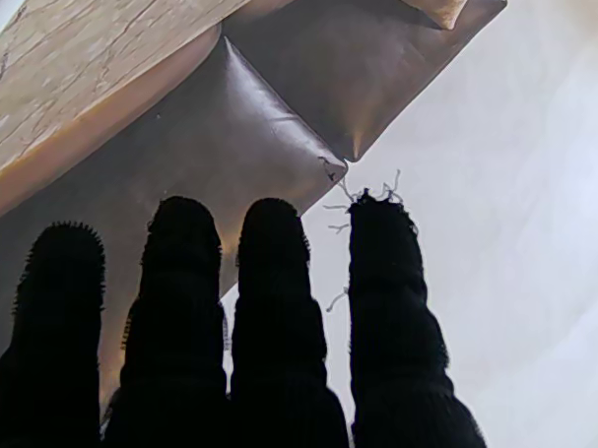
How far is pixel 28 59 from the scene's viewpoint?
29.3 centimetres

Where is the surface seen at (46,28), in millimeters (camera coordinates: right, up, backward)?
(-137, 107, -278)

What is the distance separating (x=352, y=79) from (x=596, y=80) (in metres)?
0.411

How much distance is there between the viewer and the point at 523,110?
28.85 inches

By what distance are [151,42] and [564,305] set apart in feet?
1.817

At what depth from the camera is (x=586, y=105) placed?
0.786m

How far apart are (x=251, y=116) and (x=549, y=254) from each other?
1.310 ft

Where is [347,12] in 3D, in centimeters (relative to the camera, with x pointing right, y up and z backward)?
(5.8, 26.3, -66.4)

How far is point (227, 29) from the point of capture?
23.27 inches

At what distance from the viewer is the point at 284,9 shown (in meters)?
0.628

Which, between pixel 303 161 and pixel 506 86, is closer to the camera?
pixel 303 161

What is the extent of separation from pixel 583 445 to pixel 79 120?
2.080 ft

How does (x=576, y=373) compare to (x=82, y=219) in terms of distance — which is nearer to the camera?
(x=82, y=219)

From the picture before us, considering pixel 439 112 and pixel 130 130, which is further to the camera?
pixel 439 112

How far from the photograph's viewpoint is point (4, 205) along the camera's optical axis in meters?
0.452

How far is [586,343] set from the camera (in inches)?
26.20

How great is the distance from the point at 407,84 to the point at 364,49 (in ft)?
0.224

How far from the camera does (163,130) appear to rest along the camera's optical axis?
20.86 inches

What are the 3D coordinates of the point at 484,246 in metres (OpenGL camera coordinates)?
(0.213, -0.025, -0.646)

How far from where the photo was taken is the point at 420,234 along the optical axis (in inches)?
24.20

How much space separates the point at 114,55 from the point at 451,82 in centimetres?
44.8
